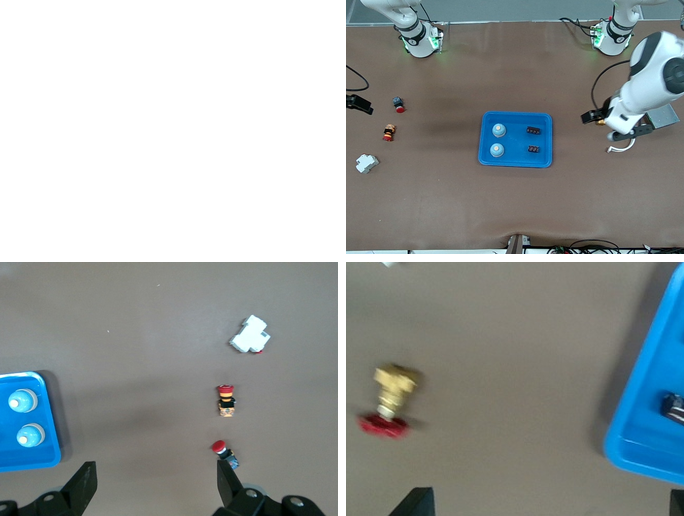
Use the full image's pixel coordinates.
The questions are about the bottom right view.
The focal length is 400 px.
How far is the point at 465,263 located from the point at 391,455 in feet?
0.815

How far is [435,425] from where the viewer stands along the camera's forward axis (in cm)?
49.5

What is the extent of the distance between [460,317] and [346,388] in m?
0.157

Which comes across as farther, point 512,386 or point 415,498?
point 512,386

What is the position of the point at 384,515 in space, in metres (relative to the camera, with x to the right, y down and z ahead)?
(-0.162, 0.159, 0.550)

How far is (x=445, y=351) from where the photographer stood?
0.458m

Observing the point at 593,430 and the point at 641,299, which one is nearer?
the point at 641,299

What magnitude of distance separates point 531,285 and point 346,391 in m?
0.243

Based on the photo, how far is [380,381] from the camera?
45.2 centimetres

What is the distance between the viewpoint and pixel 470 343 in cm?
45.2

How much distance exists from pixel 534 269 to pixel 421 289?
0.121 meters

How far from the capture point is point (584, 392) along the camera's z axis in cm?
46.6

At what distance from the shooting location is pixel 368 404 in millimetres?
491

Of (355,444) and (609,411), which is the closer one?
(609,411)

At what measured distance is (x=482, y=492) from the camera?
0.527 m

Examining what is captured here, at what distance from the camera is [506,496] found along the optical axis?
52.8 centimetres

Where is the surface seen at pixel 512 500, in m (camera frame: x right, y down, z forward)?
(-0.002, 0.141, 0.529)
